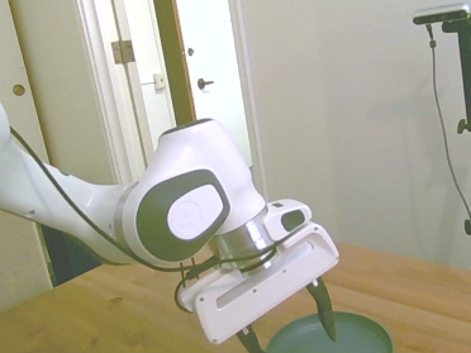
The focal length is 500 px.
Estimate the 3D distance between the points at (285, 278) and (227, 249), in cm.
9.3
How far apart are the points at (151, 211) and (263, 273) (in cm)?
18.9
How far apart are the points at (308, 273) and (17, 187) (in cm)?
35.2
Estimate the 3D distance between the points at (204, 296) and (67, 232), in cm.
17.3
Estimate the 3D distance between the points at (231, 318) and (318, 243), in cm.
14.3
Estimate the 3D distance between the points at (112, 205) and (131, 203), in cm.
4.7
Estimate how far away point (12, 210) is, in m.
0.516
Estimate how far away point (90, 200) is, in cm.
57.5
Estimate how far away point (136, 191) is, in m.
0.519
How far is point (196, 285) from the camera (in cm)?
60.3
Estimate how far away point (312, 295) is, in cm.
65.3
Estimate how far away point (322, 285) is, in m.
0.658
